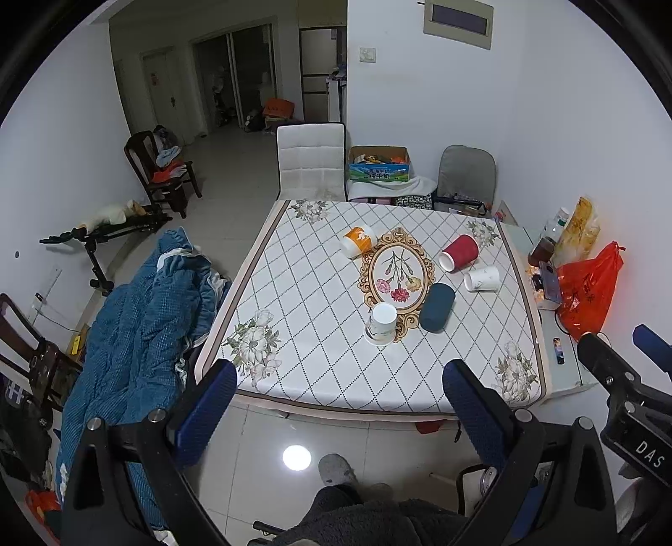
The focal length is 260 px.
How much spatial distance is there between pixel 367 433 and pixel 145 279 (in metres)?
1.28

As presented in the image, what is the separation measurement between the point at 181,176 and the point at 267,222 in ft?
5.64

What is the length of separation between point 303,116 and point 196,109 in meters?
2.02

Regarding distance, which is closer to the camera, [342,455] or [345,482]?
[345,482]

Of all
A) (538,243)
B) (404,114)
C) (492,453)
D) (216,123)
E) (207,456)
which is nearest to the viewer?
(492,453)

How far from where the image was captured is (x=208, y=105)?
11.554 feet

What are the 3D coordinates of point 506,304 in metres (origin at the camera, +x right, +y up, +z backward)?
(0.478, -0.054, -0.621)

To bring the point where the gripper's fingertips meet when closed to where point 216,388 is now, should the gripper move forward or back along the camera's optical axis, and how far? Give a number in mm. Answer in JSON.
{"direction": "back", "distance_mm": 42}

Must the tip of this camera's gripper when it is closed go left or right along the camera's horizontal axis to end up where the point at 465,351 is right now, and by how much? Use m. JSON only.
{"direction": "right", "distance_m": 0.299}

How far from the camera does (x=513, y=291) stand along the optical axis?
647 millimetres

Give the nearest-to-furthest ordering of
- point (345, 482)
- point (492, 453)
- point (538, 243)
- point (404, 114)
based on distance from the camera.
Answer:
point (492, 453), point (538, 243), point (345, 482), point (404, 114)

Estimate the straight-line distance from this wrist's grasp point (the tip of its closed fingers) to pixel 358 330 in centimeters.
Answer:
46.2

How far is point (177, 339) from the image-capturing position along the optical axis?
0.88 m

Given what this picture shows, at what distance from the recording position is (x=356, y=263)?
28.12 inches

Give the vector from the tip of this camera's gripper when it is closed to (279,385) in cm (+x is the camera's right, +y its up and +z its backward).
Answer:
(-12.1, -17.5, -36.9)

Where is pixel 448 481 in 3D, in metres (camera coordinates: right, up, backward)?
(0.503, -0.895, -0.844)

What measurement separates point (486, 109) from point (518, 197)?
54.6cm

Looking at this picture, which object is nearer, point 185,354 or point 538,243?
point 538,243

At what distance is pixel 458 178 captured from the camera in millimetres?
1361

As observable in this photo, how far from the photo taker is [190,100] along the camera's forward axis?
310.1cm

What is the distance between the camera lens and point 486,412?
0.07 metres

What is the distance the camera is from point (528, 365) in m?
0.50

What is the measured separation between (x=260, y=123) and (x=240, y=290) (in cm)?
391.2

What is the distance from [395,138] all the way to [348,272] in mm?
1095

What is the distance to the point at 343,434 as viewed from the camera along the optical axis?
1032mm

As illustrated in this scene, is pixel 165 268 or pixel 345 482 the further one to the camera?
pixel 165 268

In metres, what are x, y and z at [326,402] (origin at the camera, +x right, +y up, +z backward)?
(-0.024, -0.240, -0.492)
